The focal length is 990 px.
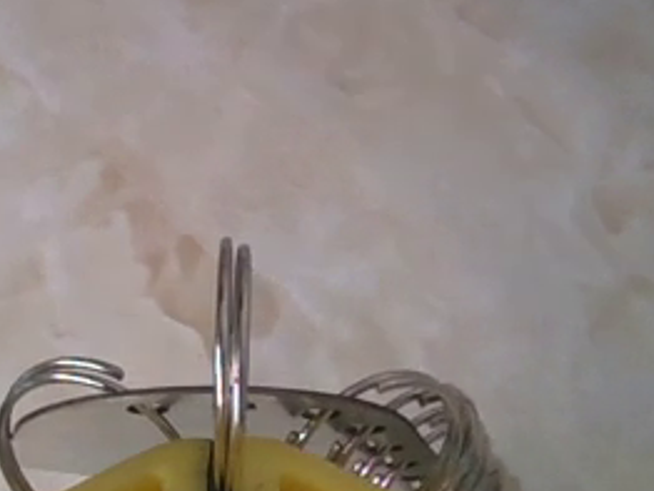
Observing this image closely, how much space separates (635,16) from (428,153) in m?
0.076

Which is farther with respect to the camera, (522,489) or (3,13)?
(3,13)

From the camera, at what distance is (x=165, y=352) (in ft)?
0.895

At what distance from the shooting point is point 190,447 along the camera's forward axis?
0.301 feet

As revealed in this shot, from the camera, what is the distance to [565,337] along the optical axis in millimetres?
261

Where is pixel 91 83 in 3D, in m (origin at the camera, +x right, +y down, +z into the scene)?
(-0.077, -0.053, 0.313)

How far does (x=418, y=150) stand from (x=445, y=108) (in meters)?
0.016

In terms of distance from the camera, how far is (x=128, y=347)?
0.275 meters

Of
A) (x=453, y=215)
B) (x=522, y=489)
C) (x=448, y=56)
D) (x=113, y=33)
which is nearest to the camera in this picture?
(x=522, y=489)

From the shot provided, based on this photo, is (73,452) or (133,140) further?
(133,140)

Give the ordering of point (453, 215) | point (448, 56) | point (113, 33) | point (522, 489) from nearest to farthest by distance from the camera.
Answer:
point (522, 489) → point (453, 215) → point (448, 56) → point (113, 33)

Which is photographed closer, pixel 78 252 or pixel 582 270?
pixel 582 270

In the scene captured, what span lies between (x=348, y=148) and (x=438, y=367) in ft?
0.229

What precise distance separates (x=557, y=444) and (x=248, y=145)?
0.119 metres

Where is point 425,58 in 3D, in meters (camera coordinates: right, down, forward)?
(0.030, -0.057, 0.300)

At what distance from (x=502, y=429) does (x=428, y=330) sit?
31 millimetres

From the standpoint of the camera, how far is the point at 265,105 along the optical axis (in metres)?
0.301

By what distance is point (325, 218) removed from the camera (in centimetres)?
28.3

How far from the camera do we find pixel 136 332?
0.906 feet

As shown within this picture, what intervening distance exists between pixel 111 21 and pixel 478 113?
5.00 inches

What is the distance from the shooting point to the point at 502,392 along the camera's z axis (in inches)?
10.14

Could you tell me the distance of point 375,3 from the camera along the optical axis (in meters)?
0.311

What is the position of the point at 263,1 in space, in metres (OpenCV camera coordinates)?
(-0.021, -0.081, 0.317)
